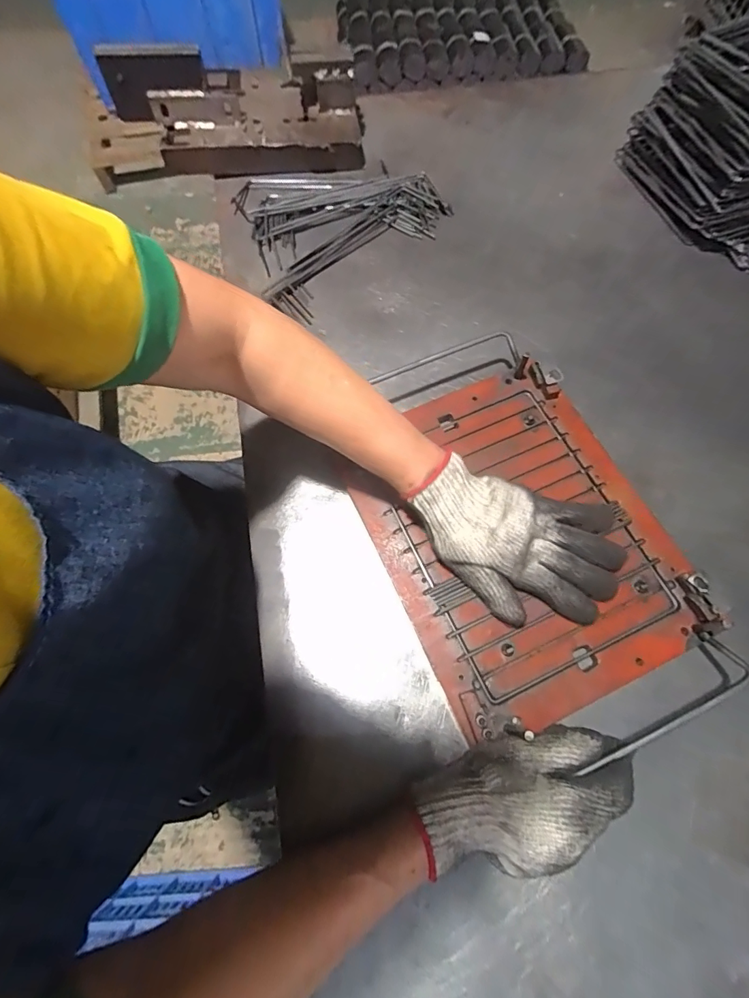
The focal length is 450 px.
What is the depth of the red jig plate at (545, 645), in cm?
40.8
